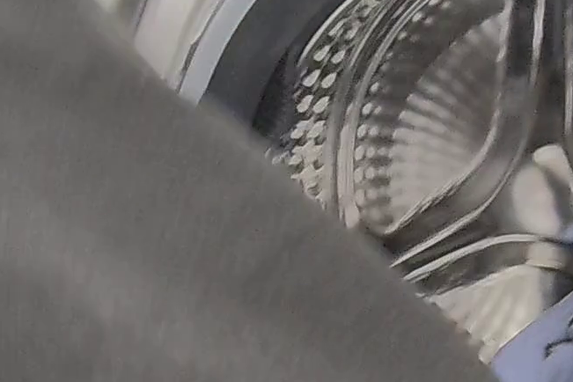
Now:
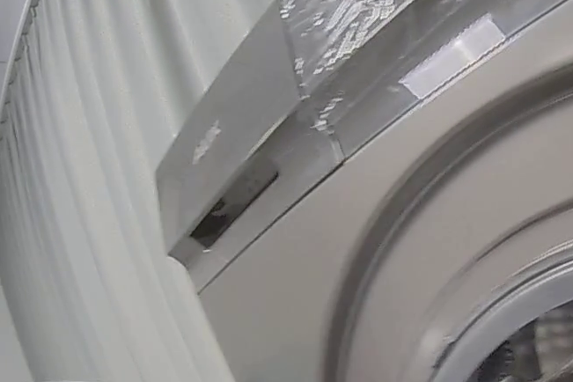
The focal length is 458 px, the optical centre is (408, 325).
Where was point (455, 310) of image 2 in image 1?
[208, 8]
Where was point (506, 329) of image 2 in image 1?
[242, 8]
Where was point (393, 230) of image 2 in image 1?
out of view
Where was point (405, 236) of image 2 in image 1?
out of view
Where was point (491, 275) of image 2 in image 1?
out of view
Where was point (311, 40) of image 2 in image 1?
out of view
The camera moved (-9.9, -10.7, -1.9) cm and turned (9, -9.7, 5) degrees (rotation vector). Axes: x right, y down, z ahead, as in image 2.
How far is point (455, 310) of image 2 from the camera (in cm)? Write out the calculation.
Match in image 1: (208, 8)
Lens distortion: too large to triangulate
Depth ≈ 23.9 cm
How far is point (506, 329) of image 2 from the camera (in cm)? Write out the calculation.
Match in image 1: (242, 8)
Lens distortion: too large to triangulate
Depth ≈ 21.8 cm
